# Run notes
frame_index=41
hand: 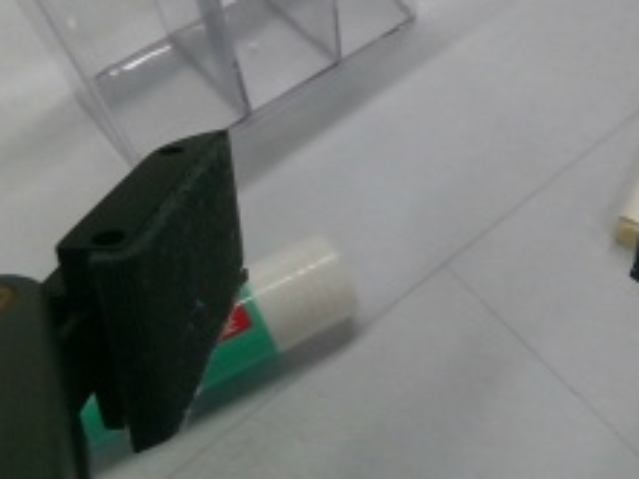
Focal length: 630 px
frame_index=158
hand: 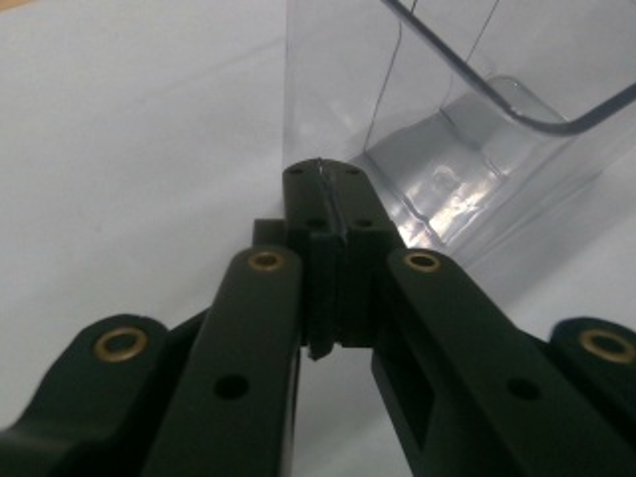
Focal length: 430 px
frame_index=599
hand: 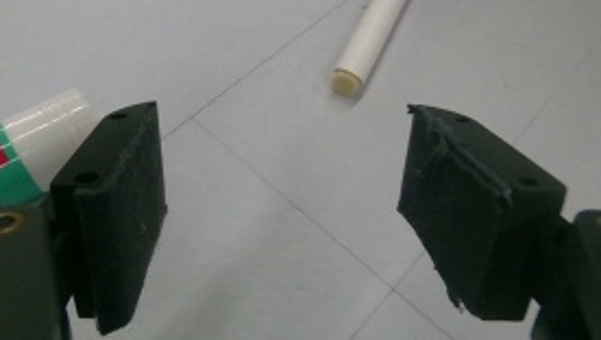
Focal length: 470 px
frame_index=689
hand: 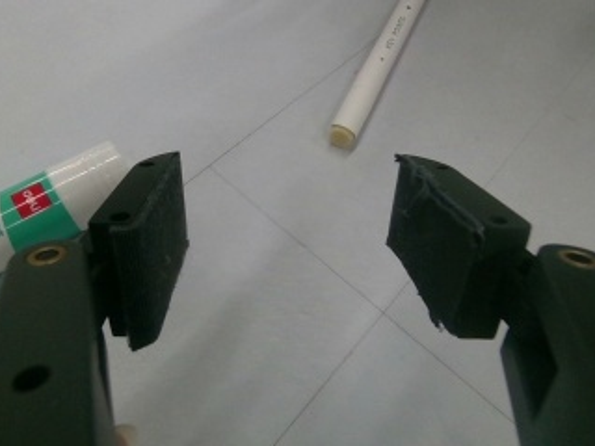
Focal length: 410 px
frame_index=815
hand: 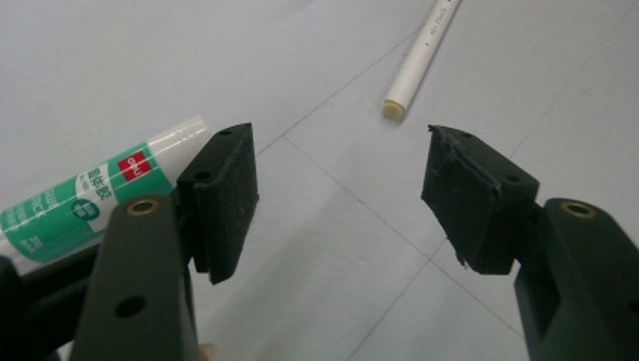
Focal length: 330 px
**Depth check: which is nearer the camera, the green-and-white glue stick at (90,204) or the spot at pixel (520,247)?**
the spot at pixel (520,247)

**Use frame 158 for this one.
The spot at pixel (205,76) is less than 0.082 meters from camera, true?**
no

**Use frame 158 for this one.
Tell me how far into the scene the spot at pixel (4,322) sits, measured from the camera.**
0.131 meters

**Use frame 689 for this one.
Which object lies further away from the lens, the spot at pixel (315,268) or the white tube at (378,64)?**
the white tube at (378,64)

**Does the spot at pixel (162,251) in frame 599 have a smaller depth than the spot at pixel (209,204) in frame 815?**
no

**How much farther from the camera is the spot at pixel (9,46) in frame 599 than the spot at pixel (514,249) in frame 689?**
0.101 meters

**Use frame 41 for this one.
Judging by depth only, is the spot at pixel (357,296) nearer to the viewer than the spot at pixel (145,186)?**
no

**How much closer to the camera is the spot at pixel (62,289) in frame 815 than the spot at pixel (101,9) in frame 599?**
0.130 meters

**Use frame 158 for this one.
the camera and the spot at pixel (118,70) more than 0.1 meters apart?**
yes

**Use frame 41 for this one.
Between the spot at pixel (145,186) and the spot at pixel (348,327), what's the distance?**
0.101 meters

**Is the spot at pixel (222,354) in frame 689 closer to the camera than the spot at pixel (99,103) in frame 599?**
yes

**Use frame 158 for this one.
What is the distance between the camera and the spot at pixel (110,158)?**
0.161 meters

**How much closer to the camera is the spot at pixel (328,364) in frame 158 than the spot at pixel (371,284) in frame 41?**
0.054 meters

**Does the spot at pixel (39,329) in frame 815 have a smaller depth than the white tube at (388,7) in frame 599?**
yes

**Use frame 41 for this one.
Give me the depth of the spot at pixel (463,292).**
0.186 meters

